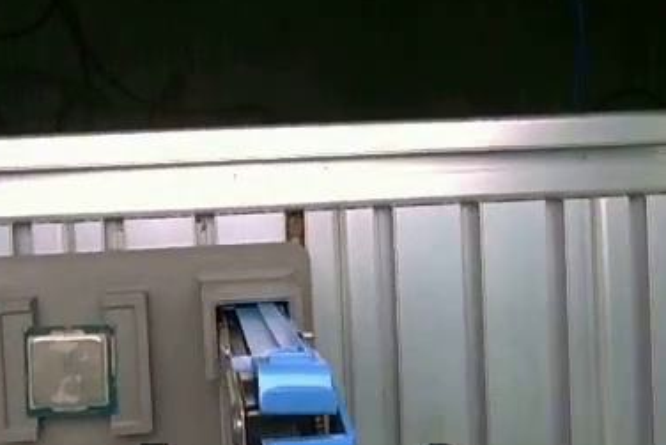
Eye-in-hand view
(1) width of the processor chip?
Options: 1.1 centimetres | 3.5 centimetres | 1.9 centimetres
Solution: 3.5 centimetres
(2) Range to the grey parts tray?
Options: 30.1 centimetres | 50.3 centimetres | 84.0 centimetres | 140.4 centimetres
Solution: 30.1 centimetres
(3) Tell me how far into the scene the processor chip sits, measured from the camera.
Options: 49.3 centimetres | 28.7 centimetres
Solution: 28.7 centimetres
(4) From where this photo was taken, how far away is the disk?
Options: 15.4 centimetres | 39.7 centimetres | 24.7 centimetres
Solution: 15.4 centimetres
